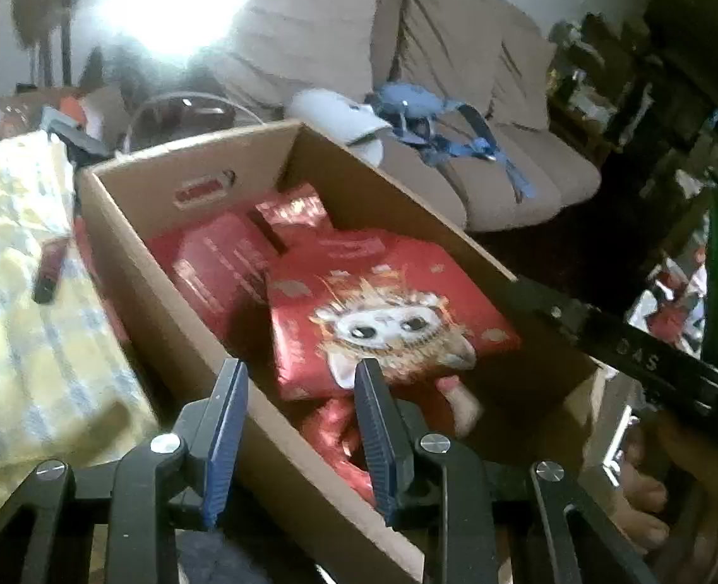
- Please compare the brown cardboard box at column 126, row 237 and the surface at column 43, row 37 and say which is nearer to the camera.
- the brown cardboard box at column 126, row 237
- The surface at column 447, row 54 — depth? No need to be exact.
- 112 cm
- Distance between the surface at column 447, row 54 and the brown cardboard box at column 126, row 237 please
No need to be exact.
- 127 cm
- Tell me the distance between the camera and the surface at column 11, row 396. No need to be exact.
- 14 cm
